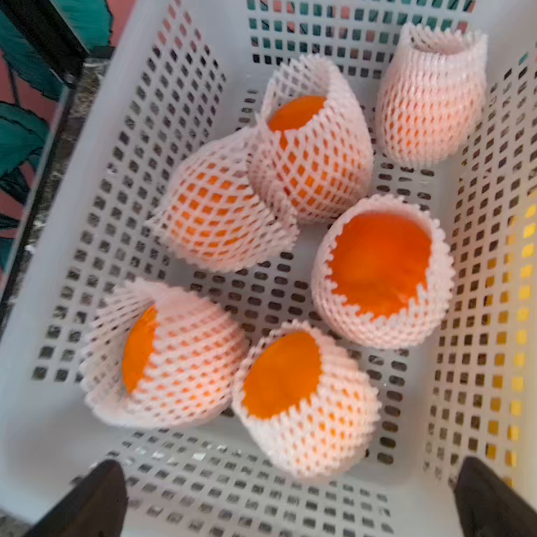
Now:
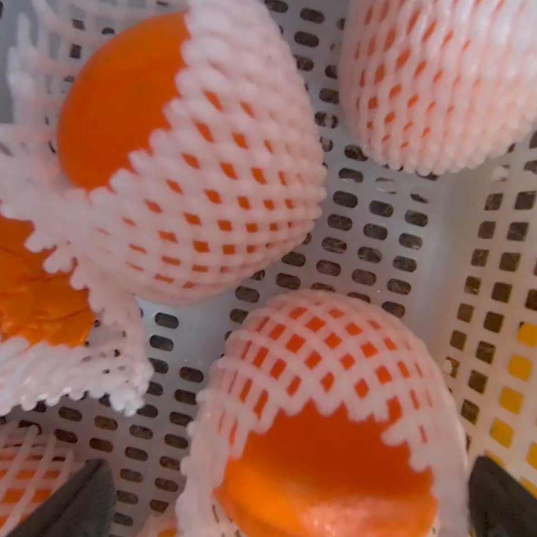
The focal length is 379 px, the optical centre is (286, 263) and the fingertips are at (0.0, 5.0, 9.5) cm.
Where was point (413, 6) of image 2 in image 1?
[402, 82]
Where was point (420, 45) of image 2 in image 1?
[406, 95]
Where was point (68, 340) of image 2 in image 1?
[269, 204]
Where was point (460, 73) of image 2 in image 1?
[423, 102]
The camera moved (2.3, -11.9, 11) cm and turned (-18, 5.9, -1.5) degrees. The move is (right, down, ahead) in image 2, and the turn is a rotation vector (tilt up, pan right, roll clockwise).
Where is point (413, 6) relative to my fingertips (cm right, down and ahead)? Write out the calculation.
Same point in image 1: (402, 82)
Lens distortion: small, but non-square pixels can throw off triangulation
Depth by eye ≈ 9.1 cm
Right of the camera ≈ 3.1 cm
Down from the camera ≈ -5.8 cm
Offset = (right, down, depth) - fingertips = (3.1, -5.8, 9.1) - (0.0, 5.0, 9.5) = (3.1, -10.8, -0.4) cm
If I closed now, would that point be between the fingertips? no
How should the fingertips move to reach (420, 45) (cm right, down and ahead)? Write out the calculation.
Same point in image 1: (406, 95)
Lens distortion: small, but non-square pixels can throw off triangulation
Depth by eye ≈ 9.3 cm
Right of the camera ≈ 3.3 cm
Down from the camera ≈ -5.0 cm
Offset = (right, down, depth) - fingertips = (3.3, -5.0, 9.3) - (0.0, 5.0, 9.5) = (3.3, -10.0, -0.2) cm
If I closed now, would that point be between the fingertips? no
